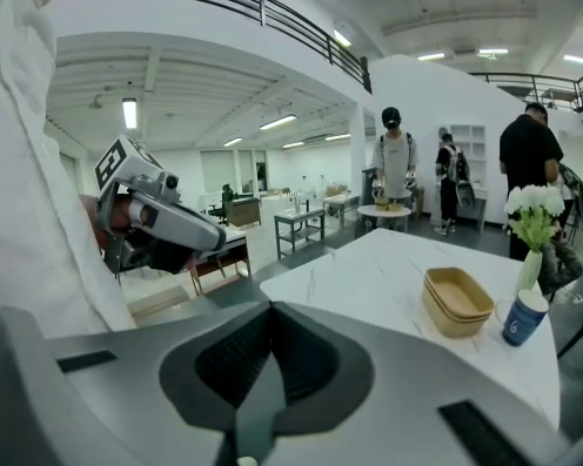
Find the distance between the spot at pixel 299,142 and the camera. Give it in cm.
roughly 478.1 centimeters
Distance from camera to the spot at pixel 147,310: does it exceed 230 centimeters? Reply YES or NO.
NO
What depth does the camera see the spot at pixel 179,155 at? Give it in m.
roughly 4.429 meters
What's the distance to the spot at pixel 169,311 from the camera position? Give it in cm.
roughly 133.7 centimeters
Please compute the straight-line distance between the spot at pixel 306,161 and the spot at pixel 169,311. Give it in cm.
roughly 492.5 centimeters
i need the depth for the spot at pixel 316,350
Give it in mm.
roughly 72 millimeters
